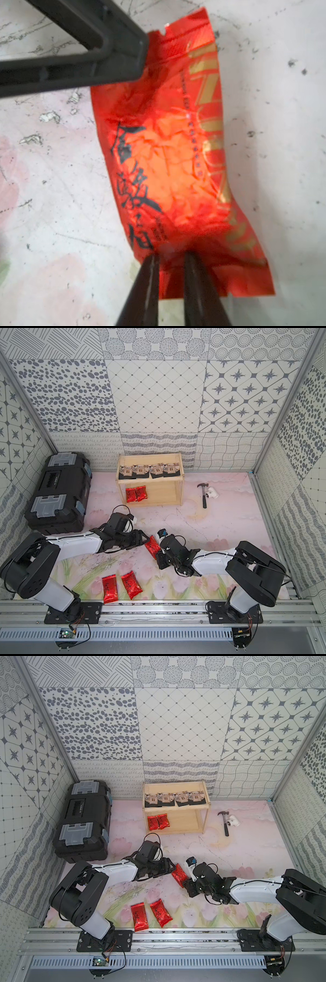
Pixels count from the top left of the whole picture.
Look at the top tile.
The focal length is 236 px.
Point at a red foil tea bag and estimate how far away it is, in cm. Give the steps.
Location: (174, 164)
Edges: (110, 181), (224, 154)
Apparent span = sqrt((224 - 110)**2 + (181 - 154)**2) = 117 px
True span ~ 4.4 cm
Depth = focal length * true span / apparent span = 236 * 4.4 / 117 = 8.9 cm
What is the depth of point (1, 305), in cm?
13.9
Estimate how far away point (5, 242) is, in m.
0.147
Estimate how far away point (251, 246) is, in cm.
8.3
